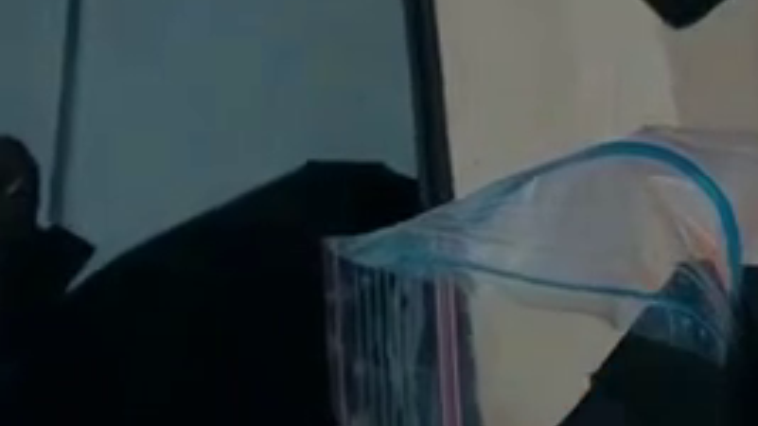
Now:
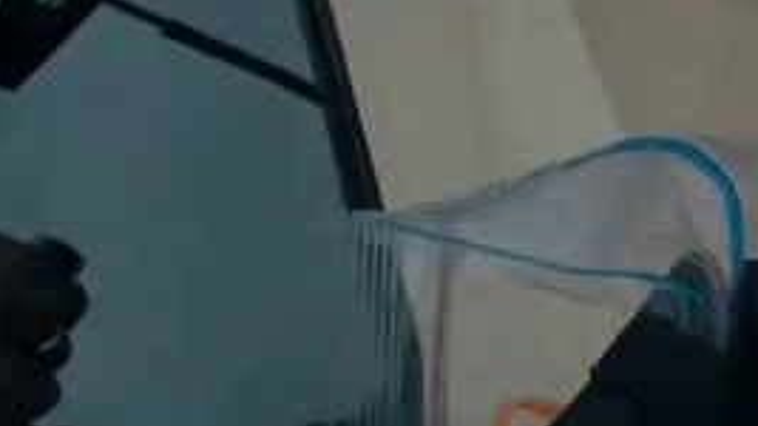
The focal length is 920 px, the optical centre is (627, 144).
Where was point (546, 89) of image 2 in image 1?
[615, 60]
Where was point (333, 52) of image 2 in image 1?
out of view
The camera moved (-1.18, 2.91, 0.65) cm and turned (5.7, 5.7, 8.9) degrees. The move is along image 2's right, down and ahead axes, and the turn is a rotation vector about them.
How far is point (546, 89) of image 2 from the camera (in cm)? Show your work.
In image 1: (615, 60)
Lens distortion: small
Without the rotation = (615, 60) rotated by (-5.7, -5.7, -8.9) degrees = (518, 161)
Shift in y = 161 - 89 = 72 px
Pixels from centre = 161 - 144 = 17 px
Depth = (focal length · move down - pixels from centre · move ahead) / shift = (920 · 2.91 - 17 · 0.65) / 72 = (2677.2 - 11.05) / 72 = 2666.15 / 72 = 37.0 cm
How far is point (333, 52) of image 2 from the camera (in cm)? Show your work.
In image 1: out of view, so can't triangulate
Depth by eye ≈ 44.8 cm
